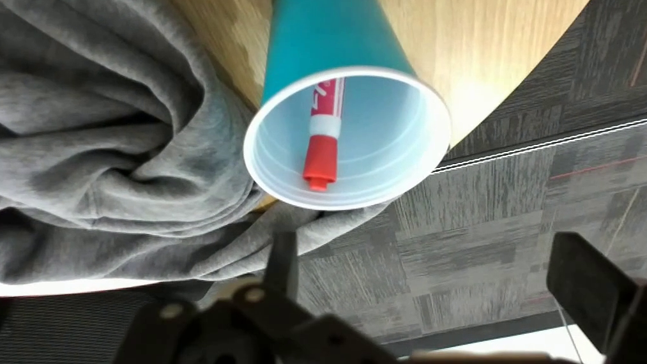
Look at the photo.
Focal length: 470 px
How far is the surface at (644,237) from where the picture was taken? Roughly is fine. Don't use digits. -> Two hundred fifteen centimetres
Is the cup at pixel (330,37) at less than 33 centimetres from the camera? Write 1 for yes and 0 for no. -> 1
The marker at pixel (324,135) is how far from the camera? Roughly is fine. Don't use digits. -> Twenty-five centimetres
